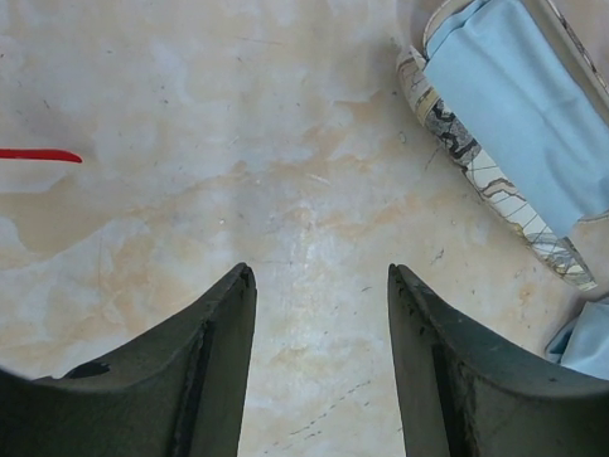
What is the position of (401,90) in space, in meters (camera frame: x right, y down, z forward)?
(0.050, -0.071, 0.249)

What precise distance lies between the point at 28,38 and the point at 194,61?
6.3cm

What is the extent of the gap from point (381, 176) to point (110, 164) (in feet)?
0.420

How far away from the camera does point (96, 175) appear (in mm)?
202

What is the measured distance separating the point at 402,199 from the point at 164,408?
207 mm

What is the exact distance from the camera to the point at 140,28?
20.1 cm

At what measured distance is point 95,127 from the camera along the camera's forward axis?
0.199 metres

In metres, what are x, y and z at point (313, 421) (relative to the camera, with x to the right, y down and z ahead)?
(0.005, 0.099, 0.254)

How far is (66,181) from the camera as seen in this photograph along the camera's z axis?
0.198 metres

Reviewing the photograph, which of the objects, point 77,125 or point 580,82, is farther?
point 580,82

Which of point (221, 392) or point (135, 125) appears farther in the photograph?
point (135, 125)

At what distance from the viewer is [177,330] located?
95 millimetres

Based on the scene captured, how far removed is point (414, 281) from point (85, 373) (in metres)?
0.081

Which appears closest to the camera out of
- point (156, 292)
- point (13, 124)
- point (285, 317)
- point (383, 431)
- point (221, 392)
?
point (221, 392)

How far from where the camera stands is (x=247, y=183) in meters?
0.225

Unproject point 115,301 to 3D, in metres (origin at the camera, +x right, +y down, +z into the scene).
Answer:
(-0.080, 0.031, 0.211)

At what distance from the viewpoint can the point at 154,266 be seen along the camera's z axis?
0.705 ft

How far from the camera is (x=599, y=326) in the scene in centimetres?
29.7

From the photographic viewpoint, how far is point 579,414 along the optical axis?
0.043 metres

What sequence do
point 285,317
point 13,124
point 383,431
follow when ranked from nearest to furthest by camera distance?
point 13,124, point 285,317, point 383,431

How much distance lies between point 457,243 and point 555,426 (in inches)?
9.33

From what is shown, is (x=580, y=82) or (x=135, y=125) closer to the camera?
(x=135, y=125)

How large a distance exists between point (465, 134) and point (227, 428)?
0.167 meters
